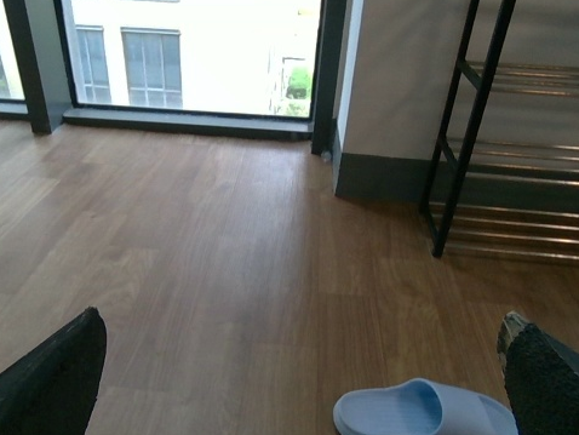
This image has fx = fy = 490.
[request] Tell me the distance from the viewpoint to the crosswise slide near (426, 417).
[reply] 0.638 meters.
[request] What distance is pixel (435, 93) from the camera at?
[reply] 1.035 meters.
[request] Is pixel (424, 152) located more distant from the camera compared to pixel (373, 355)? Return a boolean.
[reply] True
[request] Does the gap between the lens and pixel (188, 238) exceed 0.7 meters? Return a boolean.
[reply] True
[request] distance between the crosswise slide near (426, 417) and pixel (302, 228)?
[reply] 0.490 meters.
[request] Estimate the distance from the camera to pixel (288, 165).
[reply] 1.299 meters.
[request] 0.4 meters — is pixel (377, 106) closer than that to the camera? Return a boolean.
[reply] False
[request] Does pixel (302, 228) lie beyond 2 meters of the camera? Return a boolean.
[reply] False
